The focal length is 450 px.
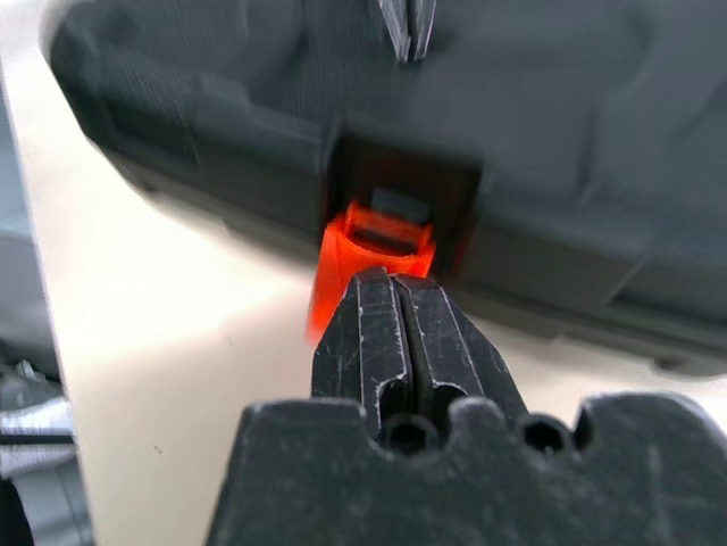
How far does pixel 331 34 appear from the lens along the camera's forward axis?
0.12 metres

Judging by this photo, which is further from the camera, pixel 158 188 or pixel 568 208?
pixel 158 188

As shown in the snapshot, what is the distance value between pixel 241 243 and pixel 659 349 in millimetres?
133

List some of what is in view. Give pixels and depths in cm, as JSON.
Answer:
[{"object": "orange latch", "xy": [374, 261], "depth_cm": 10.8}]

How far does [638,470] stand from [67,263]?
0.18 m

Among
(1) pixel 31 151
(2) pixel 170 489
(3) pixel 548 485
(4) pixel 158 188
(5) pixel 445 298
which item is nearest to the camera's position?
(3) pixel 548 485

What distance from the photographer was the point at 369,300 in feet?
0.26

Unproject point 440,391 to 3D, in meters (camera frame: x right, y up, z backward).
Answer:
(0.011, -0.016, -0.061)

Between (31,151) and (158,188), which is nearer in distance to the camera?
(158,188)

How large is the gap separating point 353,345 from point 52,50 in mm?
127

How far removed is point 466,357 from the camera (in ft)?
0.21

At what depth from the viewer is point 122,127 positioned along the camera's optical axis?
4.94 inches

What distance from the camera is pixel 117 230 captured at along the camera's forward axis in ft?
0.55

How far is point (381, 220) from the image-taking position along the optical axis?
10.7 centimetres

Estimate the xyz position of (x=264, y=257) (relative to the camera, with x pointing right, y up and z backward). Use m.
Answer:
(-0.033, 0.006, -0.161)

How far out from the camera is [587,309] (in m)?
0.11

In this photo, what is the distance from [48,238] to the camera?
167mm
